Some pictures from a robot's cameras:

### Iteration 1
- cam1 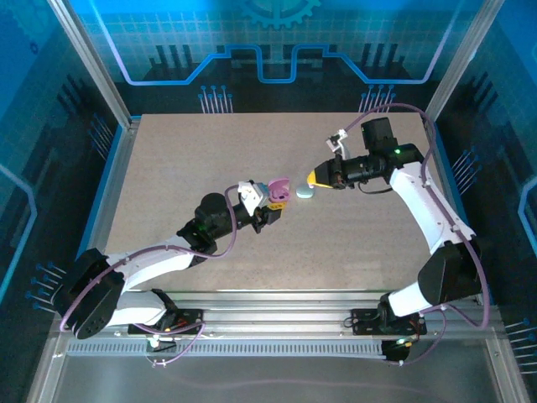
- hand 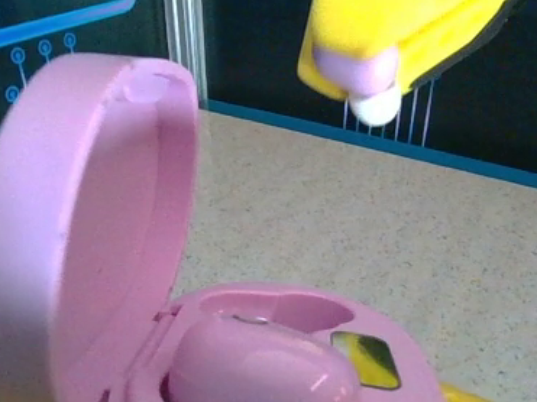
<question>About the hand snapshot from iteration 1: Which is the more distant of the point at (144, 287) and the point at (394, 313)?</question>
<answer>The point at (394, 313)</answer>
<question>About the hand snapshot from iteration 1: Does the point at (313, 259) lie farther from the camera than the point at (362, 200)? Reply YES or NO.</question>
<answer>NO</answer>

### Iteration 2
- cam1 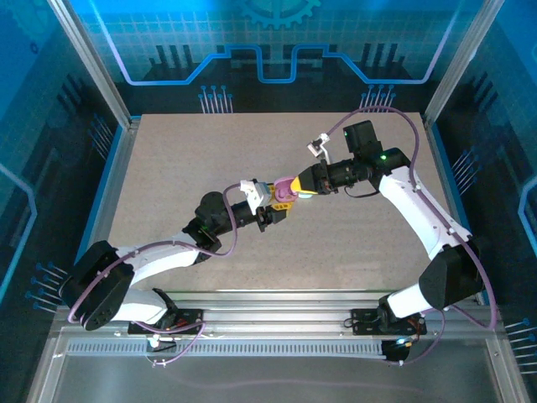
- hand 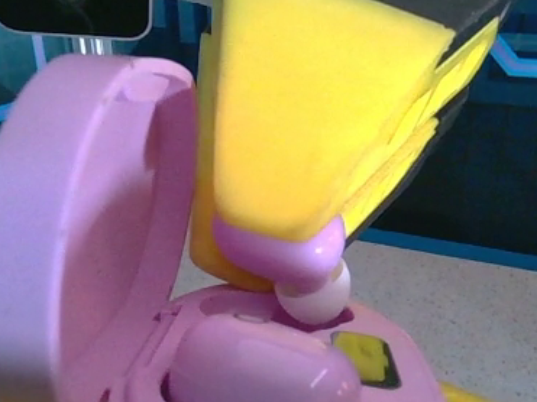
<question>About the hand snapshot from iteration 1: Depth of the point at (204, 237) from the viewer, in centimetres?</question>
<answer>53.1 centimeters</answer>
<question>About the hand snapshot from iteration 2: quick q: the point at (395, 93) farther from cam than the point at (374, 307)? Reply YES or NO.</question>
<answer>NO</answer>
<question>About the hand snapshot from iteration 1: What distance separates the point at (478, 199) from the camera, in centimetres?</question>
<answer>59.0 centimeters</answer>
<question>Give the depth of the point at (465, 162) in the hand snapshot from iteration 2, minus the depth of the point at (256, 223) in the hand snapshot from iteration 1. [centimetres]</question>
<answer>9.4 centimeters</answer>
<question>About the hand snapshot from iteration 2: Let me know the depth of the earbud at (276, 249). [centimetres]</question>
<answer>8.1 centimeters</answer>
